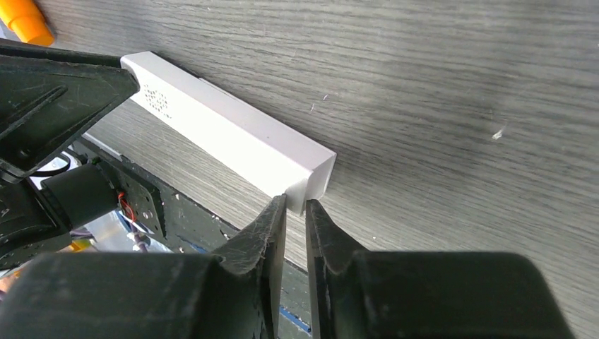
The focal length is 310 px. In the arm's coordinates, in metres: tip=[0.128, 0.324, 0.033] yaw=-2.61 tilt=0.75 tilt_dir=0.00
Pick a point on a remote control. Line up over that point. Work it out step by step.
Remote control: at (227, 135)
Going straight down, the gripper lands at: (294, 205)
Gap right in the picture ≈ -0.043 m
Gap up in the picture ≈ 0.026 m
Picture right, in the arm's axes = (cos(yaw), sin(yaw)) = (cos(-2.61), sin(-2.61)) = (-0.862, -0.507)
Picture up, in the arm's axes = (-sin(yaw), cos(yaw)) = (0.507, -0.862)
Move = gap right × picture right + gap up × picture up = -0.043 × (-0.862, -0.507) + 0.026 × (0.507, -0.862) = (0.050, -0.001) m
New position = tip + move = (0.128, 0.324) + (0.050, -0.001) = (0.178, 0.323) m
Length of the move = √(0.050² + (-0.001)²) = 0.050 m
Lined up to begin with (within 0.02 m)? 0.050 ≥ 0.02, so no
